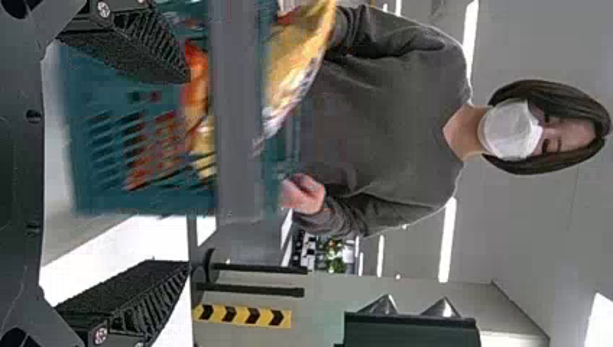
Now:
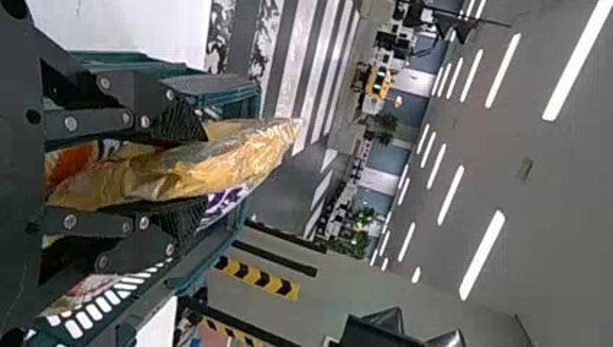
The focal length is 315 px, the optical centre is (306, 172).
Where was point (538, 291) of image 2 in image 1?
[501, 252]
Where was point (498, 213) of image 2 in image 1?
[450, 199]
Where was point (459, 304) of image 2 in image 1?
[441, 286]
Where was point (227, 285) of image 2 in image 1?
[218, 333]
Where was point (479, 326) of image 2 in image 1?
[463, 298]
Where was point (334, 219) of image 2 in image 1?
[306, 253]
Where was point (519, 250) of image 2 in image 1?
[476, 223]
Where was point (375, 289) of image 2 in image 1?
[363, 294]
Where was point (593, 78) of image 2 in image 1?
[483, 66]
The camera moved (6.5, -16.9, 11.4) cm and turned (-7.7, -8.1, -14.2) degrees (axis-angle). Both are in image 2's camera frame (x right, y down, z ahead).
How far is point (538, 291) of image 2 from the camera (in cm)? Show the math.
In image 1: (501, 252)
Lens distortion: small
Corrected for the turn = (501, 252) rotated by (7.7, 8.1, 14.2) degrees = (536, 267)
Parallax in y = 267 - 291 = -24 px
Pixels from centre = 267 - 172 = 95 px
Depth = (focal length · move down - pixels from centre · move ahead) / parallax = (315 · (-16.9) - 95 · 11.4) / (-24) = (-5323.5 - 1083) / (-24) = -6406.5 / (-24) = 266.9 cm
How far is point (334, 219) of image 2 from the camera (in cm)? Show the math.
In image 1: (306, 253)
Lens distortion: small
Corrected for the turn = (306, 253) rotated by (7.7, 8.1, 14.2) degrees = (335, 213)
Parallax in y = 213 - 219 = -6 px, too small to triangulate
Depth by eye ≈ 966.4 cm
